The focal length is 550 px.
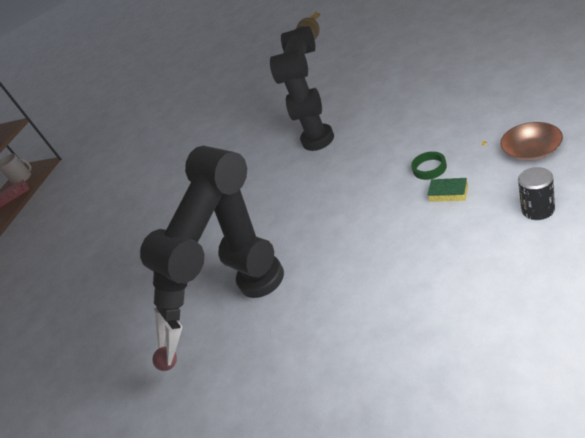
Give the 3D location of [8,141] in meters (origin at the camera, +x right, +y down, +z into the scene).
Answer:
(-1.161, -0.315, 2.245)

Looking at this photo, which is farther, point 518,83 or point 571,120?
point 518,83

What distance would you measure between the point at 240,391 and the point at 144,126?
5.008 feet

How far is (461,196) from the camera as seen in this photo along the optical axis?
1.422m

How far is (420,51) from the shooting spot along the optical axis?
6.754ft

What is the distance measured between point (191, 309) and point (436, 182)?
748 millimetres

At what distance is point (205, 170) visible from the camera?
4.041 ft

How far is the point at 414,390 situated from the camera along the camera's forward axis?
1105 millimetres

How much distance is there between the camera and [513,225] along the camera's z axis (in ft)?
4.322

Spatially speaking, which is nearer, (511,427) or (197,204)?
(511,427)

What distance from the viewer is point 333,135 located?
1836 millimetres

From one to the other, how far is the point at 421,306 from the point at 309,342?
0.888ft

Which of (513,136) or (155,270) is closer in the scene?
(155,270)

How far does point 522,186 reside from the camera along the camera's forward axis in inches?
49.32

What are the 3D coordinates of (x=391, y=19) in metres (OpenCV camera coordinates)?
(0.421, -0.850, 2.334)

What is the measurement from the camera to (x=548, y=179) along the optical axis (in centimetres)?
123.2

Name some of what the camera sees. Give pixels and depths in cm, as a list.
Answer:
- bowl (531, 141): 149.6 cm
- can (537, 193): 124.2 cm
- sponge (447, 190): 143.9 cm

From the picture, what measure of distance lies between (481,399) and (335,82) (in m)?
1.396
